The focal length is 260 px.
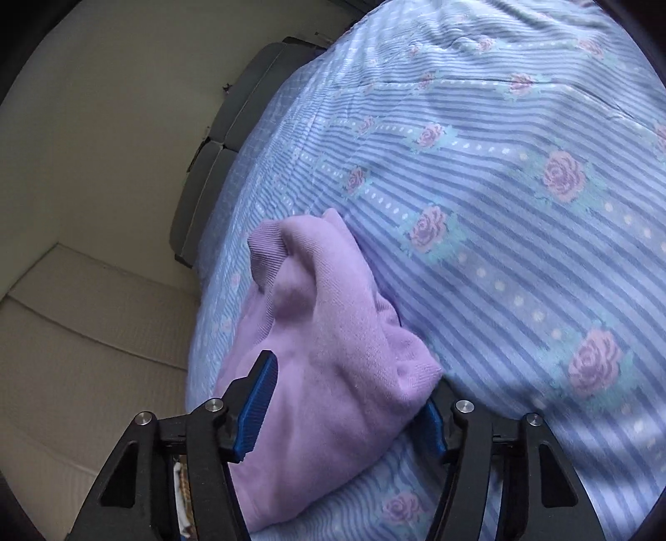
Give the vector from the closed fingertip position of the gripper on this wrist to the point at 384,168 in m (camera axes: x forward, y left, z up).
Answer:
(0.024, -0.030, 0.113)

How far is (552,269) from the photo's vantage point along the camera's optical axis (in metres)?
0.065

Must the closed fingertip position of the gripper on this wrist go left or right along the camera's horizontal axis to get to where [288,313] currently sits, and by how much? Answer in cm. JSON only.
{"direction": "left", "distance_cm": 3.3}

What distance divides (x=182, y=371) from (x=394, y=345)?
1.864 metres

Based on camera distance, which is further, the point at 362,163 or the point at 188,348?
the point at 188,348

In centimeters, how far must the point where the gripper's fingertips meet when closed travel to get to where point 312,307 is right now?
3.5

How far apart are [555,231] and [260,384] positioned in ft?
0.410

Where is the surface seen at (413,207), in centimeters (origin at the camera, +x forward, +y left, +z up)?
(12.5, -4.0, 4.1)

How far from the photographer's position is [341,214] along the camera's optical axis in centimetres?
17.7

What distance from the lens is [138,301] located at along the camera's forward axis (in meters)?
1.690

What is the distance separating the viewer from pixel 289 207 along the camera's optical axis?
0.260 m

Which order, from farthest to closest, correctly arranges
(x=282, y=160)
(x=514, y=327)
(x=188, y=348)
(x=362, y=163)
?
(x=188, y=348) → (x=282, y=160) → (x=362, y=163) → (x=514, y=327)

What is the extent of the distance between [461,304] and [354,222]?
0.094m

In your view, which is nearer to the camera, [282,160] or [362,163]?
[362,163]

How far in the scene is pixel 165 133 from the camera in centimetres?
142.0

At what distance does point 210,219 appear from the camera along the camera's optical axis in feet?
4.818

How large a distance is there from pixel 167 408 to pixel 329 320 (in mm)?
1665

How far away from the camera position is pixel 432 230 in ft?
0.366

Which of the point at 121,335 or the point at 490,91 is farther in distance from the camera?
the point at 121,335

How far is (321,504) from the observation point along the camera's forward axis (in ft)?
0.380

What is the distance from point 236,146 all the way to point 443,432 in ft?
5.933

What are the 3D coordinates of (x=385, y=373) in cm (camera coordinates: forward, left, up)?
(8.5, -1.7, -3.0)

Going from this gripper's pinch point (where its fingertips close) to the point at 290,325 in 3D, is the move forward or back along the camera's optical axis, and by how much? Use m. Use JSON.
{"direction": "forward", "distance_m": 0.037}

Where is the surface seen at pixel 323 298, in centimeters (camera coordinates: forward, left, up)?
(11.6, 0.6, -0.5)

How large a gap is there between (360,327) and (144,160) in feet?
7.611

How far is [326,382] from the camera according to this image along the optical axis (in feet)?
0.338

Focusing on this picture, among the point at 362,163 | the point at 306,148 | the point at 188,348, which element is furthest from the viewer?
the point at 188,348
